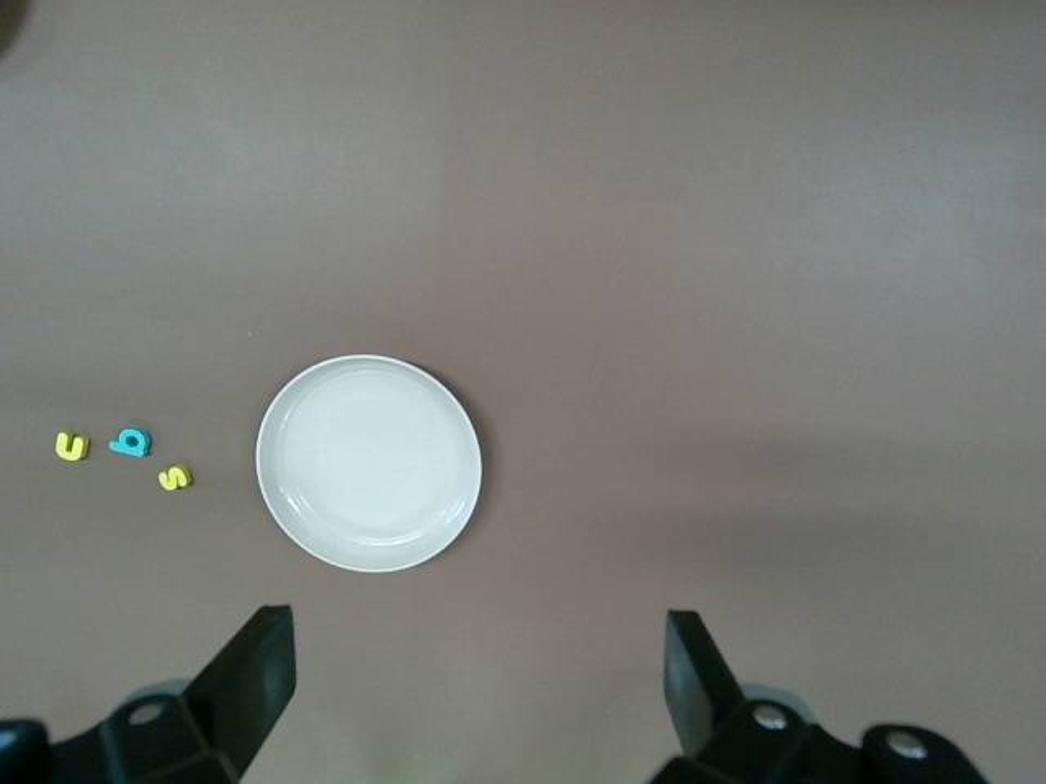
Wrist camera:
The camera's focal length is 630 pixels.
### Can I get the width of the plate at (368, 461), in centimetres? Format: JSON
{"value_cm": 19.8}

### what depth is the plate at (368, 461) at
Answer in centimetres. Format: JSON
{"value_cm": 57.7}

